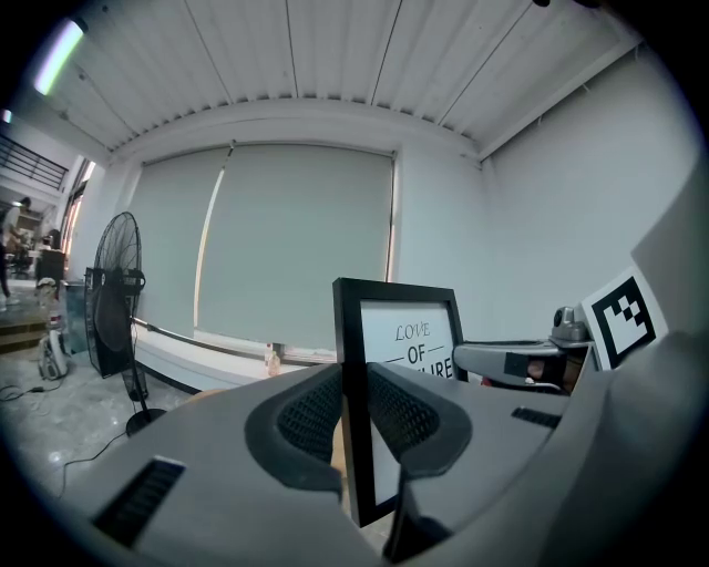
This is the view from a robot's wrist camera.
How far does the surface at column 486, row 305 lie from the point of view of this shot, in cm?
159.8 cm

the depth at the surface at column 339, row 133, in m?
1.541 m

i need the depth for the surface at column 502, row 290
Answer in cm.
153.3 cm

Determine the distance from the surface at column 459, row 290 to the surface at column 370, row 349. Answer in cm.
177.4 cm

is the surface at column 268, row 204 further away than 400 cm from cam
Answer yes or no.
No

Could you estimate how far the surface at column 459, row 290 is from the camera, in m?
1.554 m

